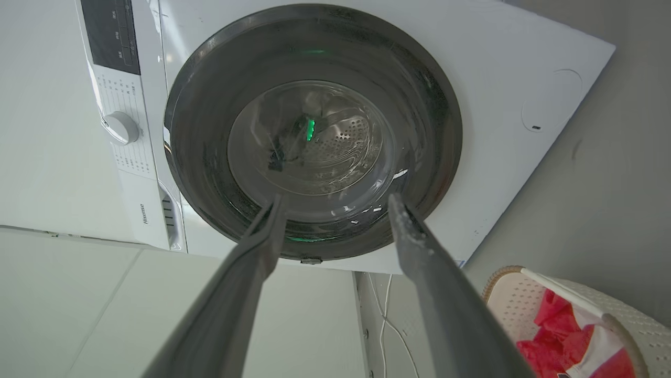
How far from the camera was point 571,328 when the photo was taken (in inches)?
15.50

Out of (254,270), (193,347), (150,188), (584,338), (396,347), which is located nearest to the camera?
(193,347)

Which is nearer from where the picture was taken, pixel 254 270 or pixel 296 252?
pixel 254 270

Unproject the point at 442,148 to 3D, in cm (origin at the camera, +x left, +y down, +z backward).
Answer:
(-17.7, -6.3, -42.1)

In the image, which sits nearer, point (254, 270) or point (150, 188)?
point (254, 270)

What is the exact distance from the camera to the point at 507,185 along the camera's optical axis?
1.802 ft

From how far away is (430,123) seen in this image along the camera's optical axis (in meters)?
0.397

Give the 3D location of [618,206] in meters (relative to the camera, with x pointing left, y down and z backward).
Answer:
(-0.452, 0.030, -0.385)

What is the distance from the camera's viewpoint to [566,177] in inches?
18.65

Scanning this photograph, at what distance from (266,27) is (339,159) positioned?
10.14 inches

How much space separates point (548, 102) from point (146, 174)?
2.453ft

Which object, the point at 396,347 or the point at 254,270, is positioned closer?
the point at 254,270

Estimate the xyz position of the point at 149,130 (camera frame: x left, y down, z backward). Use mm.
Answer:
(313, -95, -427)

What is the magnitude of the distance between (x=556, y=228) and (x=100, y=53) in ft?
2.743

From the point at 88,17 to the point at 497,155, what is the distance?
71.6 centimetres

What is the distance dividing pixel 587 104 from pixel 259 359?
55.61 inches

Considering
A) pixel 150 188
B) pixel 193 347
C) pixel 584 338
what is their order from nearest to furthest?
pixel 193 347, pixel 584 338, pixel 150 188

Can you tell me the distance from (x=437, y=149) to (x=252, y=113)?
30.0cm

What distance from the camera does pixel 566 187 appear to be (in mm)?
471

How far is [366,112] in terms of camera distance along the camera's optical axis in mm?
410

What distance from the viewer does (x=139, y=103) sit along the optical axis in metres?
0.405

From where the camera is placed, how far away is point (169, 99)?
0.342 meters

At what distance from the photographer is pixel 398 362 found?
0.981 m
